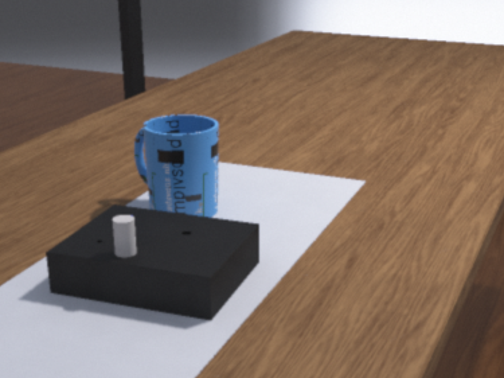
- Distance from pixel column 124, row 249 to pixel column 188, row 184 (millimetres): 173
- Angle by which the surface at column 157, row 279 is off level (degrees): 90
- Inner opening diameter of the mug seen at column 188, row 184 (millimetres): 70
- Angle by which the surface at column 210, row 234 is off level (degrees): 0
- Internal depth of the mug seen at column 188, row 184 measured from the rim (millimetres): 91
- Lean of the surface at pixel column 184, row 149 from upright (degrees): 1
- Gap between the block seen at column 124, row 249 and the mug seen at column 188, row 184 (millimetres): 60
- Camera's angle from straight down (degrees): 70
